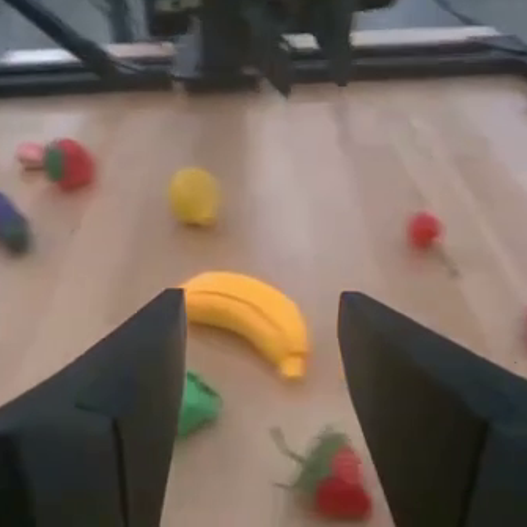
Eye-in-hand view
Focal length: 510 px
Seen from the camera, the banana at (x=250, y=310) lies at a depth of 30.6 cm.
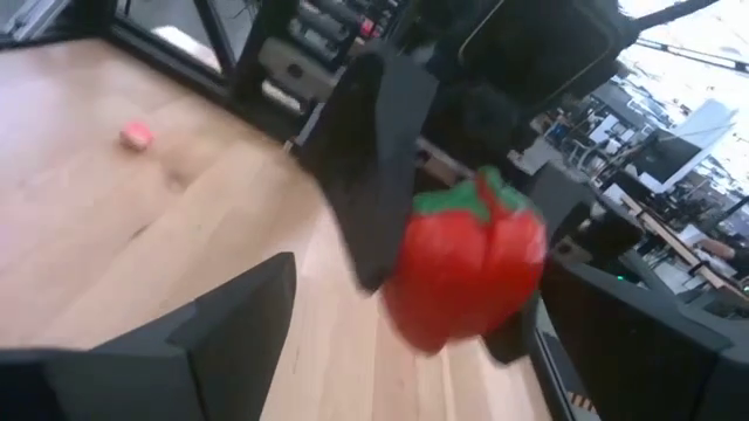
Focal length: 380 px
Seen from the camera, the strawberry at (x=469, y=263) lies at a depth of 9.5 cm.
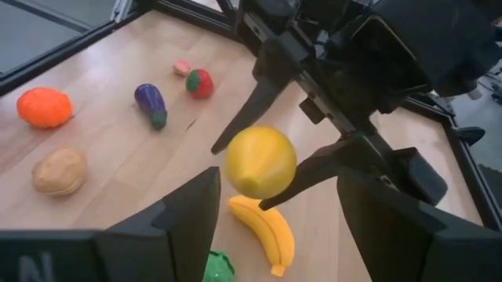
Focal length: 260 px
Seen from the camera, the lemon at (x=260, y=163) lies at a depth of 13.6 cm.
